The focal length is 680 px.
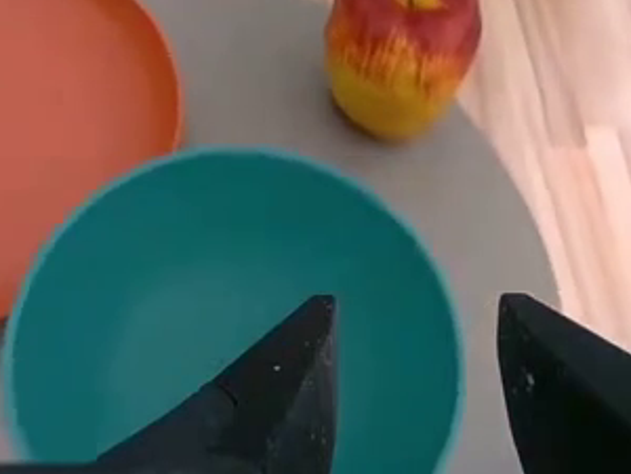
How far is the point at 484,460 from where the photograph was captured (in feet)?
0.977

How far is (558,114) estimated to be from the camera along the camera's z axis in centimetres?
38.9

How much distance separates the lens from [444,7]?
0.295 meters

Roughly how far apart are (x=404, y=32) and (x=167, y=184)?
0.391 feet

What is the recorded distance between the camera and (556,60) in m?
0.408

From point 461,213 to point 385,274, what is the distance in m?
0.091

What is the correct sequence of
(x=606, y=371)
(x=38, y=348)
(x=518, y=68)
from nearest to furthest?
(x=606, y=371), (x=38, y=348), (x=518, y=68)

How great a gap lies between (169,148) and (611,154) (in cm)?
25.3

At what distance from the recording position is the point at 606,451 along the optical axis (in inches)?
2.71

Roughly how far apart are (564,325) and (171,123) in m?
0.246

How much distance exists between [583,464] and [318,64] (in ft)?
1.038

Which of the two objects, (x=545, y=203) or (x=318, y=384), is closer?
(x=318, y=384)

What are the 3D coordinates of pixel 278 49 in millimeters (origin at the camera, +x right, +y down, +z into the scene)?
(-19, -101, 365)

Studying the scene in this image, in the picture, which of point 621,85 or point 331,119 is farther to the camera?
point 621,85

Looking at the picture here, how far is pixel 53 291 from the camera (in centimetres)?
23.6

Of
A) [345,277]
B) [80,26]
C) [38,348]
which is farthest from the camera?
[80,26]

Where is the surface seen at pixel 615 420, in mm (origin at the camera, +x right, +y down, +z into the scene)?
(30, 18, 66)

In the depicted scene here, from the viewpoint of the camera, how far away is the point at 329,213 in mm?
275

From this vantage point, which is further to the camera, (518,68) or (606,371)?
(518,68)

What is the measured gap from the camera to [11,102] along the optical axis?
0.312m

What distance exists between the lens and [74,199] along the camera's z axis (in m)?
0.298

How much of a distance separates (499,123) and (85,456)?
26.8 cm

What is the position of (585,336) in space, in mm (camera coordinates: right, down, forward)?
(35, 13, 87)
